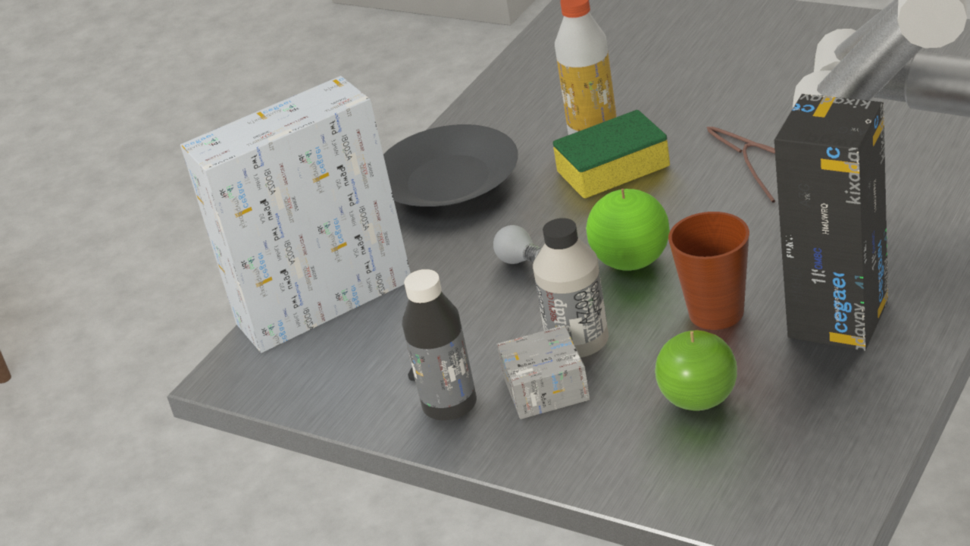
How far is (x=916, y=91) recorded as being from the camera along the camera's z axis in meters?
1.590

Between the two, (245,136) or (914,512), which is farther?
(914,512)

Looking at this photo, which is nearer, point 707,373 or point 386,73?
point 707,373

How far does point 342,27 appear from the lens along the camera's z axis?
4068mm

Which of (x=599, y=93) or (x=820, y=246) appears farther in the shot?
(x=599, y=93)

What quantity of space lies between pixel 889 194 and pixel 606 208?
292 millimetres

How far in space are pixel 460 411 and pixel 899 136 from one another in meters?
0.580

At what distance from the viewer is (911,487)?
1378 mm

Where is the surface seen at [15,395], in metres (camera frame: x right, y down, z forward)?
(-0.859, 0.224, 3.101)

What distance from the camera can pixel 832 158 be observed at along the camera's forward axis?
1388 mm

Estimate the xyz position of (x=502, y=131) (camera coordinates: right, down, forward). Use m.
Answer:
(0.019, -0.158, 1.890)

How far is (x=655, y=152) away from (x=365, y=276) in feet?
1.109

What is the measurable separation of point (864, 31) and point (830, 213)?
0.233 meters

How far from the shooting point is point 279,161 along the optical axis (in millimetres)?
1544

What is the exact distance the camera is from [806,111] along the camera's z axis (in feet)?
4.683

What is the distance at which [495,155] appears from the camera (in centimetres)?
183.1

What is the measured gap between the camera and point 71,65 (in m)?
4.135
